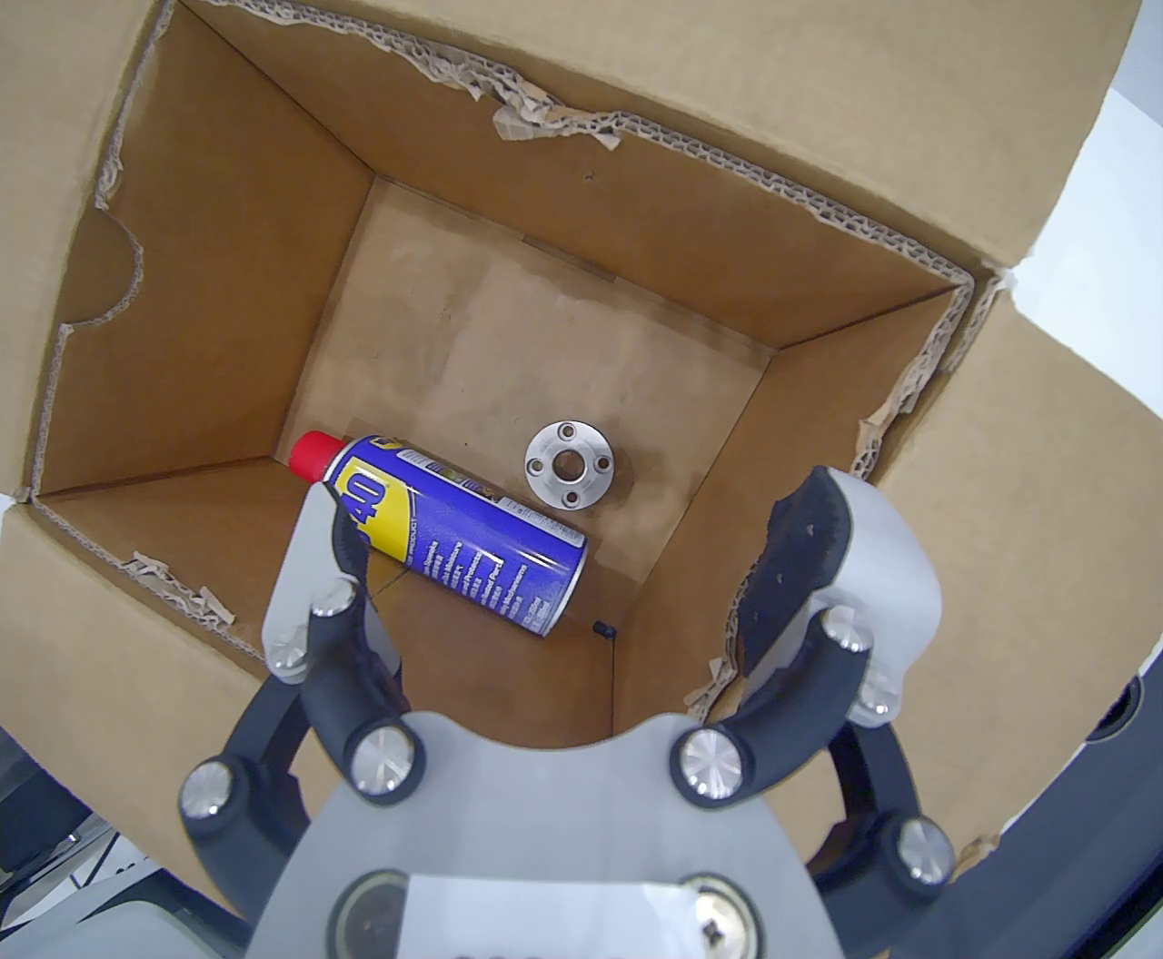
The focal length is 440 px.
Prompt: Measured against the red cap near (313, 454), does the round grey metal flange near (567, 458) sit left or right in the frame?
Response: right

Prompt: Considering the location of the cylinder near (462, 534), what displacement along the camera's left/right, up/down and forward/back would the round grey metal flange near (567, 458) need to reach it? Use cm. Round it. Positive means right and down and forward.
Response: [-6, +4, -3]

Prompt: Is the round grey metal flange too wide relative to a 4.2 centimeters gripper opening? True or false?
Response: true

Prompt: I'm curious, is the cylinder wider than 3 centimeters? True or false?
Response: true

